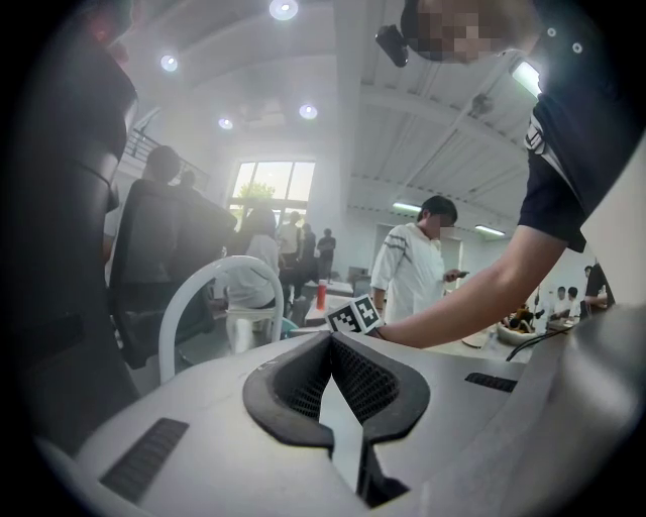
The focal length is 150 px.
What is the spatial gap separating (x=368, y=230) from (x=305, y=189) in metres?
2.665

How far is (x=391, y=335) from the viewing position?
0.269 meters

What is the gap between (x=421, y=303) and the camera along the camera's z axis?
857 millimetres

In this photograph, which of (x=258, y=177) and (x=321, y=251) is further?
(x=258, y=177)

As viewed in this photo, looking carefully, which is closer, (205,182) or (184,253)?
(184,253)

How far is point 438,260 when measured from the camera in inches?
35.93

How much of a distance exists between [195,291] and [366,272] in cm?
469.2

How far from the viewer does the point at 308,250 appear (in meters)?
3.675

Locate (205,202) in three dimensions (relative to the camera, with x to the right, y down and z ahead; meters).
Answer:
(-0.425, -0.195, 0.441)

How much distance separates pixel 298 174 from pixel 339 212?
7.440 feet

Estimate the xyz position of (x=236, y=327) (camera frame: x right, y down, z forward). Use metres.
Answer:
(-0.609, 0.482, 0.907)

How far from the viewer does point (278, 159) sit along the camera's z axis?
5233 millimetres

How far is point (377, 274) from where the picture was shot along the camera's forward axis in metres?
0.957

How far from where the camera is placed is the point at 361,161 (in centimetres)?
243.5

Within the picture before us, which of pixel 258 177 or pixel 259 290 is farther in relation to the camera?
pixel 258 177

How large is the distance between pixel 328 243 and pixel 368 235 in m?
1.621

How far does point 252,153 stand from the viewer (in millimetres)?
4919

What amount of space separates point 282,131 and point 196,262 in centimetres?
621.1

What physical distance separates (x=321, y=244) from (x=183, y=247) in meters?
3.274

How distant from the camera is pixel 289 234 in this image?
290.8 cm

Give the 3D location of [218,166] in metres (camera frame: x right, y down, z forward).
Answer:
(-4.309, -3.693, 4.863)

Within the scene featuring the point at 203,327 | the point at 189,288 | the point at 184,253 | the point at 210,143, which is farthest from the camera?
the point at 210,143

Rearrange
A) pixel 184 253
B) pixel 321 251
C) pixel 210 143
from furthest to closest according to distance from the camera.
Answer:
pixel 210 143 > pixel 321 251 > pixel 184 253
